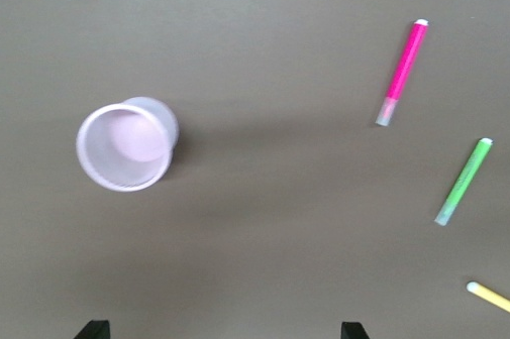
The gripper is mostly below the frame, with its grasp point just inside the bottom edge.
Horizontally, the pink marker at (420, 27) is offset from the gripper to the right.
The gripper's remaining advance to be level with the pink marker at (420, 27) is 31.5 cm.
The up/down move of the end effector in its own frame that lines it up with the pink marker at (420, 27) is 21.9 cm up.
